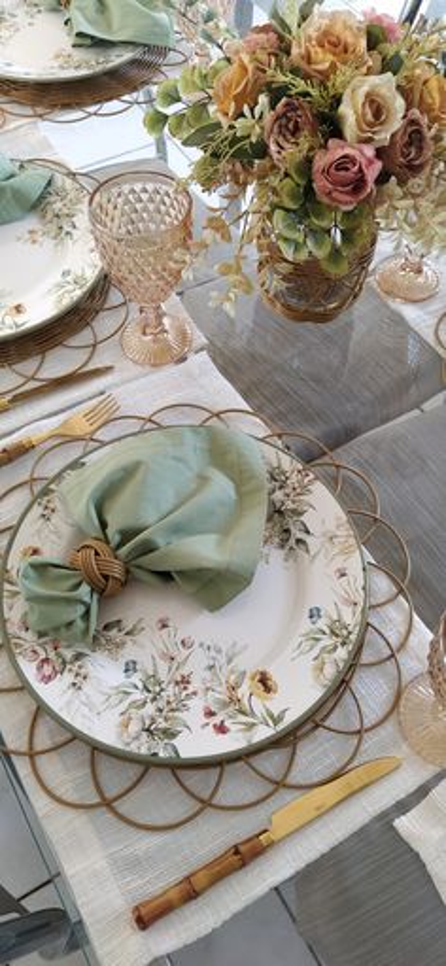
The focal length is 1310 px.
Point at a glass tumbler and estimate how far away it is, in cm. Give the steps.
Position in the image: (146, 258)
Edges: (135, 172), (159, 363)
Size in pixels = √((159 - 135)² + (363 - 172)²) = 193 px
Physical size ≈ 16.9 cm
Distance = focal length × physical size / size in pixels = 1310 × 16.9 / 193 = 114.7 cm
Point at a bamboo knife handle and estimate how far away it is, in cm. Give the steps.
Position in the image: (201, 879)
Edges: (135, 921), (271, 836)
Size in pixels = √((271 - 135)² + (921 - 836)²) = 160 px
Physical size ≈ 10.8 cm
Distance = focal length × physical size / size in pixels = 1310 × 10.8 / 160 = 88.4 cm
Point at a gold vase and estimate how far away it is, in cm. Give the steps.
Position in the image: (310, 284)
Edges: (259, 282), (363, 284)
Size in pixels = √((363 - 259)² + (284 - 282)²) = 104 px
Physical size ≈ 9.2 cm
Distance = focal length × physical size / size in pixels = 1310 × 9.2 / 104 = 115.9 cm
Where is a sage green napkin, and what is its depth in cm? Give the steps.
Position in the image: (157, 522)
Edges: (27, 602), (261, 460)
Size in pixels = √((261 - 27)² + (602 - 460)²) = 274 px
Physical size ≈ 20.6 cm
Distance = focal length × physical size / size in pixels = 1310 × 20.6 / 274 = 98.5 cm
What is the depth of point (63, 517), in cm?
101.0
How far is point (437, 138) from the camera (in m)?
0.996
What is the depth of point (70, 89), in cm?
136.2
